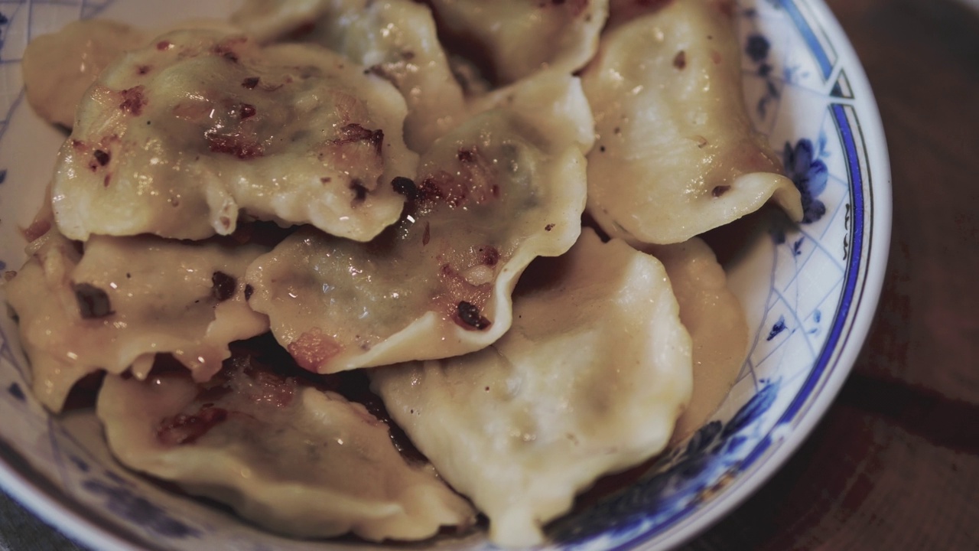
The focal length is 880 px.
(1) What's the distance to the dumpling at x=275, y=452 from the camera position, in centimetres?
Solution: 16.2cm.
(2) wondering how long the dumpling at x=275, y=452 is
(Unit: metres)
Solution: 0.072m.
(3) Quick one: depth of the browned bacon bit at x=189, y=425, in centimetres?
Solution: 16.3cm.
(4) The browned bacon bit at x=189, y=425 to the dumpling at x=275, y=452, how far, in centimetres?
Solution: 1.7cm.
